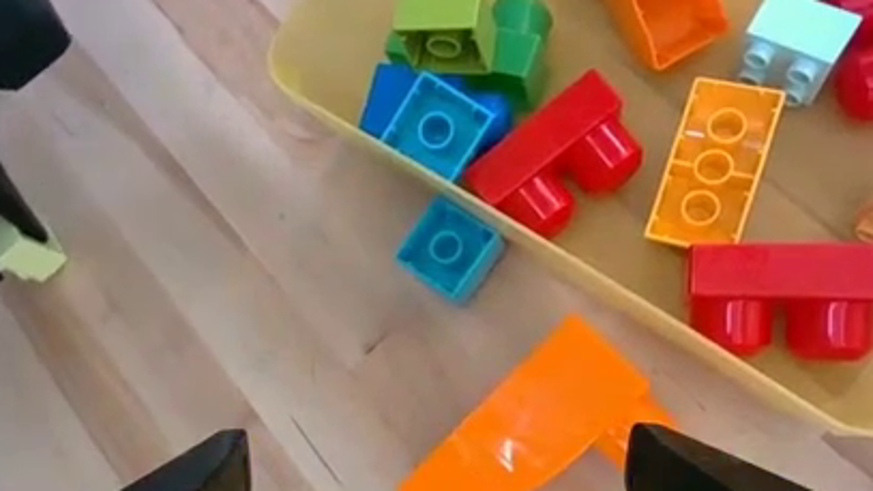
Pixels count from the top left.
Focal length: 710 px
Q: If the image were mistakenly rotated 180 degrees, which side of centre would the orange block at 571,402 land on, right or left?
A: Left
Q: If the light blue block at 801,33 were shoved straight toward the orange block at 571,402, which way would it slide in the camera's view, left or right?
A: Left
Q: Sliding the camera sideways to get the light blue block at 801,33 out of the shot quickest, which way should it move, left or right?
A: Left
